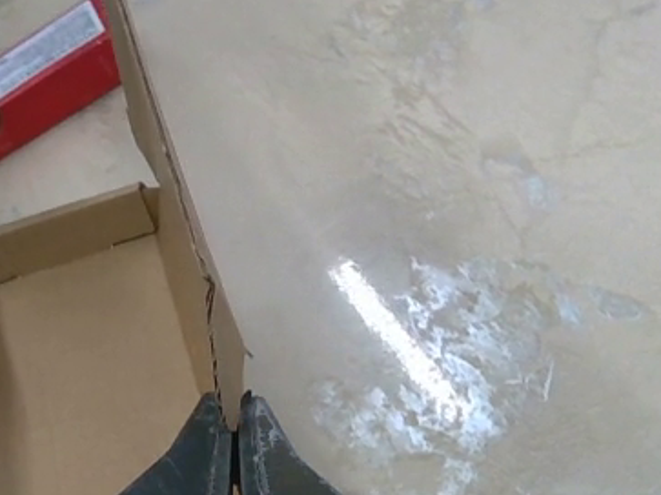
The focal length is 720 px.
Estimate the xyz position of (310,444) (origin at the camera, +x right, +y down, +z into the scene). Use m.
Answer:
(-0.011, 0.103, 0.369)

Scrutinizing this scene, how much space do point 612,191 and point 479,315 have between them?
0.097 m

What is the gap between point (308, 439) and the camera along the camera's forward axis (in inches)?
14.59

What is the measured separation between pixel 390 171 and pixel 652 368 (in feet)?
0.581

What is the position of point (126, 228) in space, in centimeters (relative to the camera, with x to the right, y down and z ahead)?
(-7.9, -0.7, 27.2)

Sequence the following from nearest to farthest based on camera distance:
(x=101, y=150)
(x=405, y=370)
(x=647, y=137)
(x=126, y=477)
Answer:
(x=126, y=477), (x=405, y=370), (x=647, y=137), (x=101, y=150)

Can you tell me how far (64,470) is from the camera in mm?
223

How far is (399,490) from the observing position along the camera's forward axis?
1.144 feet

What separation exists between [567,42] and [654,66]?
0.165 feet

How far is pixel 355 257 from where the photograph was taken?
0.416m

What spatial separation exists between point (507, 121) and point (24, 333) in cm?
30.0

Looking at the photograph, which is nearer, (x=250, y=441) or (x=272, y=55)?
(x=250, y=441)

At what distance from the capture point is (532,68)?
1.479 ft

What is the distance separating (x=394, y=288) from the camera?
1.317ft

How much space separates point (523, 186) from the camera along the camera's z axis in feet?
1.360

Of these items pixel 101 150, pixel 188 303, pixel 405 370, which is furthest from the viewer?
pixel 101 150

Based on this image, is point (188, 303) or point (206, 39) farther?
point (206, 39)

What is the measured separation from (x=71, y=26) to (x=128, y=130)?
0.273 feet

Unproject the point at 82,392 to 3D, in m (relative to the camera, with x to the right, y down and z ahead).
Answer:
(-0.087, 0.051, 0.240)

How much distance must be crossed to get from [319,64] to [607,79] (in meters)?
0.174

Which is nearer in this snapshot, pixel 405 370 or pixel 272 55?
pixel 405 370

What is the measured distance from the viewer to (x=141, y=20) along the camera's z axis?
55.5cm

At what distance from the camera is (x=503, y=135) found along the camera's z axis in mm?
433
